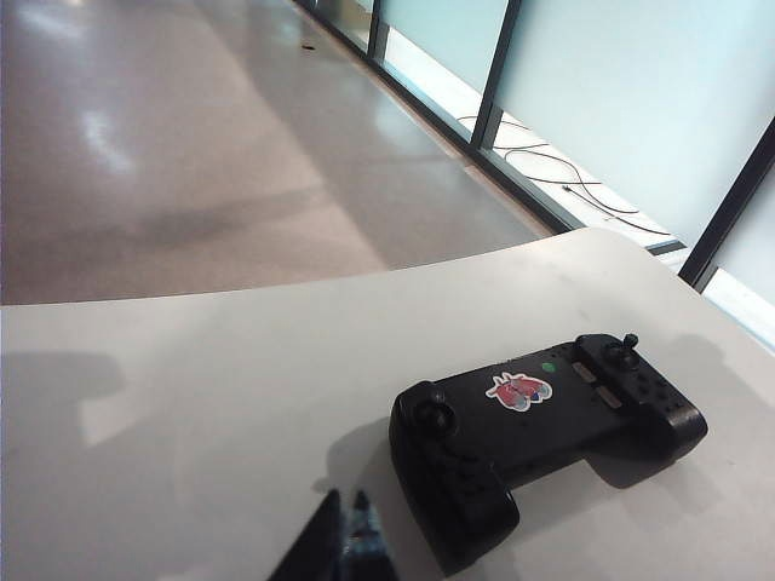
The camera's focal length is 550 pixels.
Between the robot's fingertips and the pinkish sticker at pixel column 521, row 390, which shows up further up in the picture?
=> the pinkish sticker at pixel column 521, row 390
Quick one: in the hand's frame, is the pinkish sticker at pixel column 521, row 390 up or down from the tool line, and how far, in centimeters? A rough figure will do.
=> 17 centimeters down
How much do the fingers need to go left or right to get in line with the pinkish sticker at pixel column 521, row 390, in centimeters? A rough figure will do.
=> 9 centimeters to the right
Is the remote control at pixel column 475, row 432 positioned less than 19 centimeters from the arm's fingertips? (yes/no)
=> no
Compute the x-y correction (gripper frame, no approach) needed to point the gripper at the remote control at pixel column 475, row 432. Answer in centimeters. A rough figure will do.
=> 6 centimeters to the right, 17 centimeters down
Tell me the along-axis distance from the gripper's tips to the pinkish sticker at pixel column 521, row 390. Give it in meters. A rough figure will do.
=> about 0.24 meters
